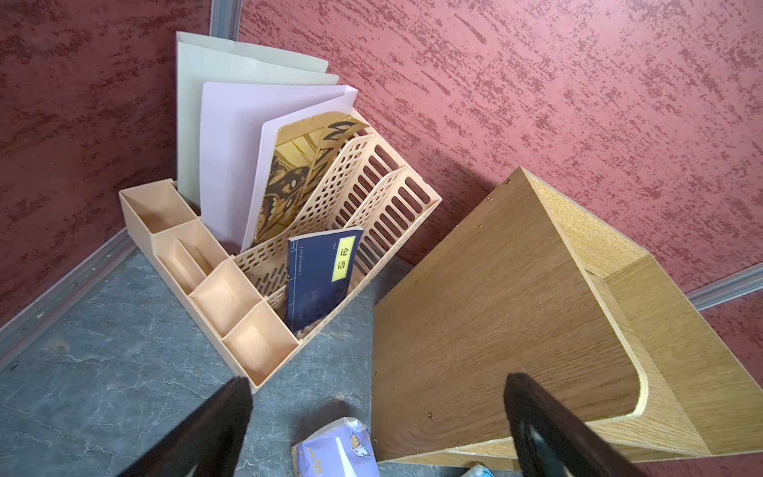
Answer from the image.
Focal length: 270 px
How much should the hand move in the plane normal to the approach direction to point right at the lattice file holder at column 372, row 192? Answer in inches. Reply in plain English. It's 0.4in to the left and 1.9in down.
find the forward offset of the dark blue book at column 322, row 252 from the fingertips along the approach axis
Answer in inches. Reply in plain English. 12.6in from the fingertips.
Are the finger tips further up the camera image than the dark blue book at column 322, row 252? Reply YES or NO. NO.
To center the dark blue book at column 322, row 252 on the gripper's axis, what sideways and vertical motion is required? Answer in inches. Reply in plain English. Go 3.6in to the left and 5.2in down.
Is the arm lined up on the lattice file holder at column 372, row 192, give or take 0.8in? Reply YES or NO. NO.
